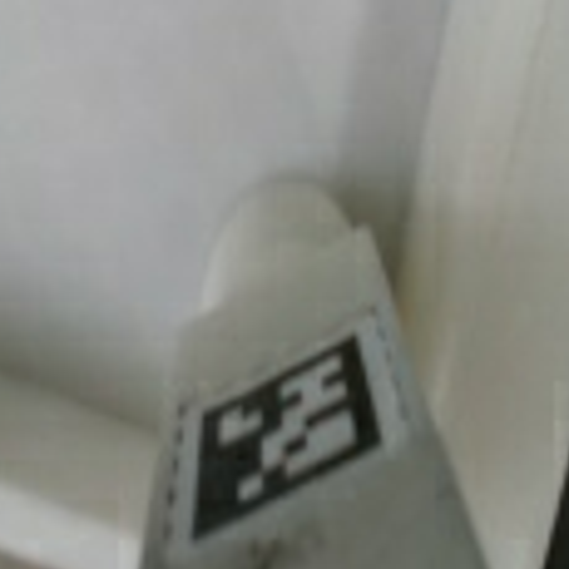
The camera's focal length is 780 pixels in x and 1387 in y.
[INFO] the spot at pixel (388,91) camera range: 14.7 centimetres.
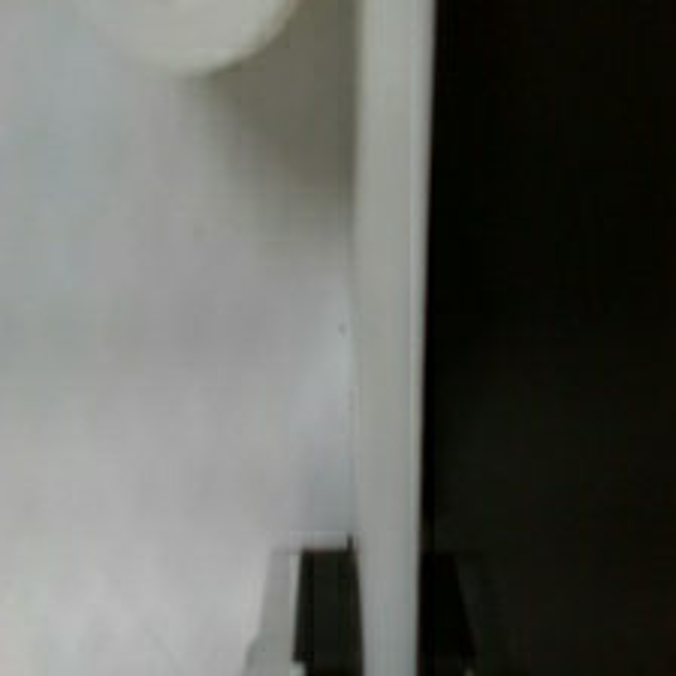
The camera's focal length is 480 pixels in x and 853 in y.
[INFO] the spot at pixel (644,580) camera range: 10.3 centimetres.
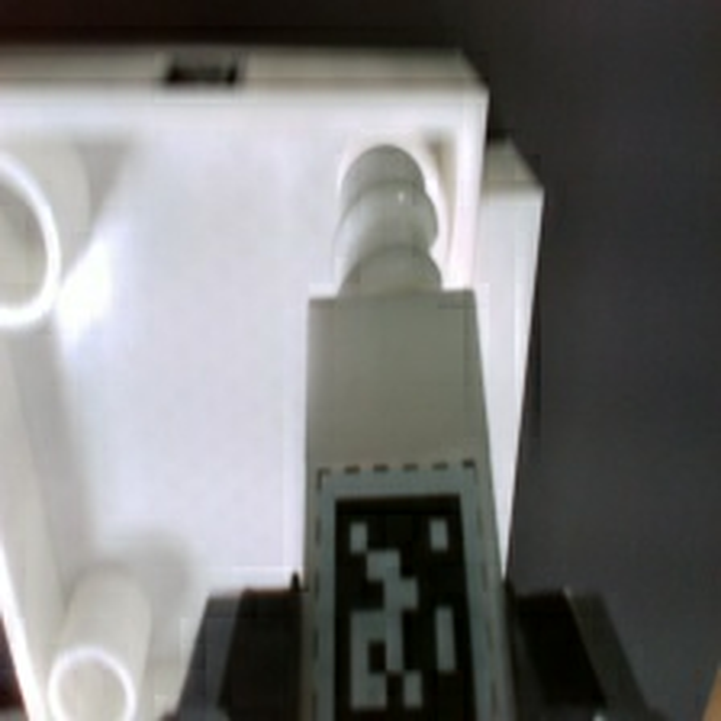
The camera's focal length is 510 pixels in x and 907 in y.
[INFO] the spot at pixel (56,368) camera range: 18.3 centimetres.
